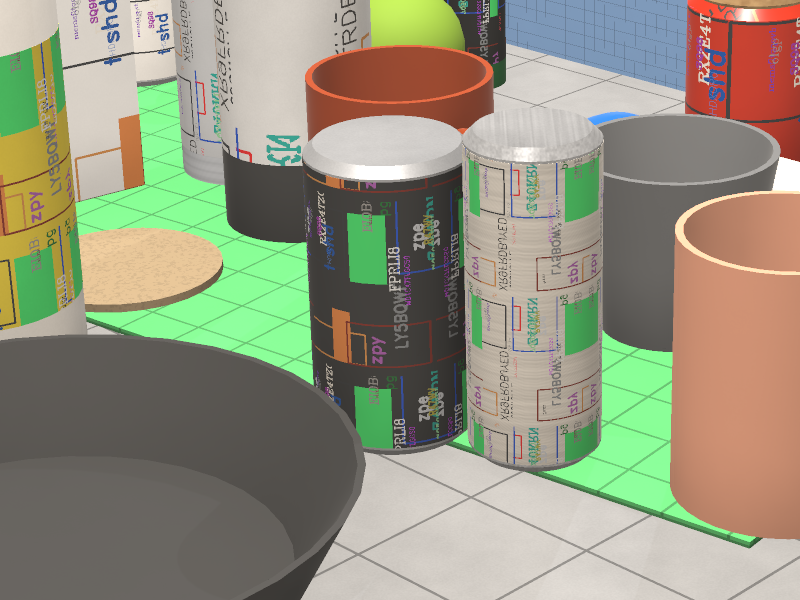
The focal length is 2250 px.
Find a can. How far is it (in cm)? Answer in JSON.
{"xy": [388, 278], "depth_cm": 85.7}
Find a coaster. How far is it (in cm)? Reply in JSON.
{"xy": [145, 268], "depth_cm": 106.4}
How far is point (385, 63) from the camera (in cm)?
103.5
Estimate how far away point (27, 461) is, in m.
0.893
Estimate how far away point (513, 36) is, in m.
1.656
